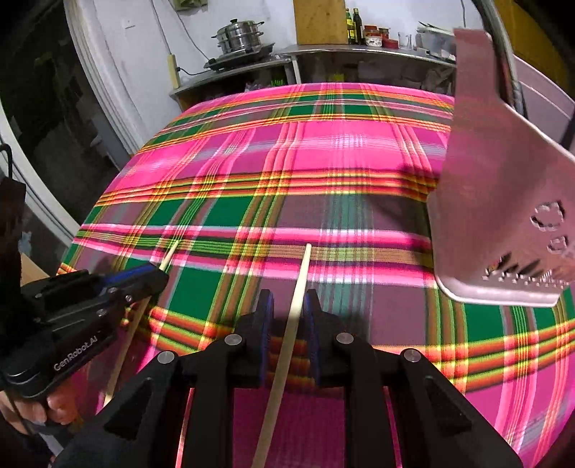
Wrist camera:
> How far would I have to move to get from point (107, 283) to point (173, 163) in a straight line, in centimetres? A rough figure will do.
21 centimetres.
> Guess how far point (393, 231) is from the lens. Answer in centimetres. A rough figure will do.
14 centimetres.
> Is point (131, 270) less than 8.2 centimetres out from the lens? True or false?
False.
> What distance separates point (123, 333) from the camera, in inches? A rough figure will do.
5 inches.
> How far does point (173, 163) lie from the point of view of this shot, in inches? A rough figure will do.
11 inches.
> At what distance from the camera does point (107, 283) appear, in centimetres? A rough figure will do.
12 centimetres.
